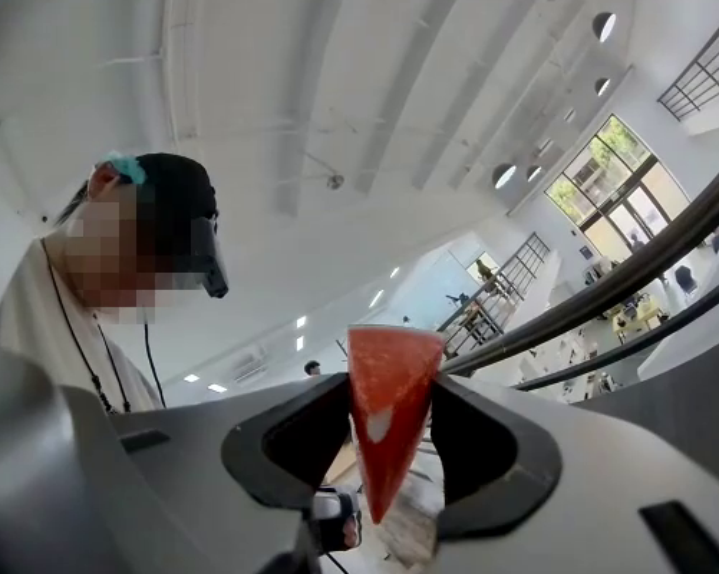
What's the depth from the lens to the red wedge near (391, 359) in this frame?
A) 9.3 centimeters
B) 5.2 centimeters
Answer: A
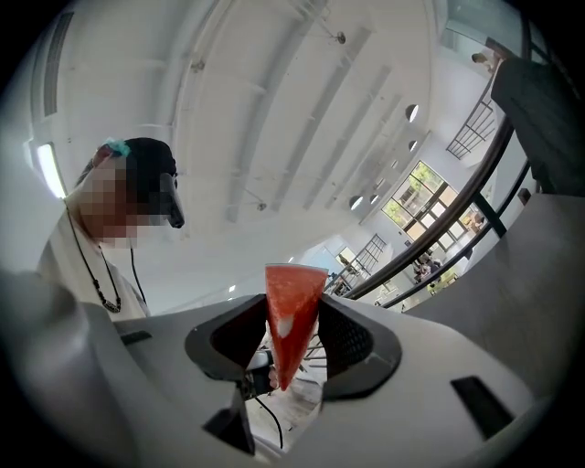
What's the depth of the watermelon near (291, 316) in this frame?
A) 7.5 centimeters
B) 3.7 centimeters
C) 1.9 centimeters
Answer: A
